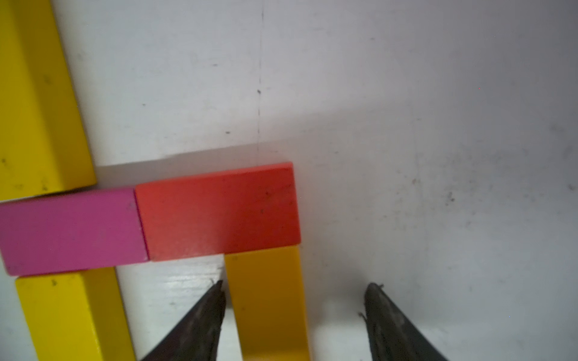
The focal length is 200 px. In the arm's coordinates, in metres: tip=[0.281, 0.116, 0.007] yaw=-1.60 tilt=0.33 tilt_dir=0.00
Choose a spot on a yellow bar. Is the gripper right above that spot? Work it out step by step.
Yellow bar: pixel (263, 273)
Where the gripper would land: (298, 297)
Error right in the image ≈ -0.016 m
Error up in the image ≈ 0.018 m
Image right, in the arm's axes = (cos(yaw), sin(yaw)) = (cos(-1.60), sin(-1.60)) = (-0.029, -1.000)
Image up, in the arm's axes = (-sin(yaw), cos(yaw)) = (1.000, -0.029)
Move = error right × image right + error up × image up = -0.016 × (-0.029, -1.000) + 0.018 × (1.000, -0.029) = (0.018, 0.015) m
Target = tip + move = (0.281, 0.116) + (0.018, 0.015) = (0.299, 0.131) m
Distance to move = √(0.018² + 0.015²) = 0.023 m
Lined up (within 0.02 m)? 0.023 ≥ 0.02, so no
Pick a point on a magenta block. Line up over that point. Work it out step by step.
Magenta block: pixel (79, 231)
Where the gripper would land: (298, 297)
Error right in the image ≈ -0.087 m
Error up in the image ≈ 0.033 m
Image right, in the arm's axes = (cos(yaw), sin(yaw)) = (cos(-1.60), sin(-1.60)) = (-0.029, -1.000)
Image up, in the arm's axes = (-sin(yaw), cos(yaw)) = (1.000, -0.029)
Move = error right × image right + error up × image up = -0.087 × (-0.029, -1.000) + 0.033 × (1.000, -0.029) = (0.036, 0.086) m
Target = tip + move = (0.281, 0.116) + (0.036, 0.086) = (0.317, 0.202) m
Distance to move = √(0.036² + 0.086²) = 0.093 m
Lined up already (within 0.02 m)? 0.093 ≥ 0.02, so no
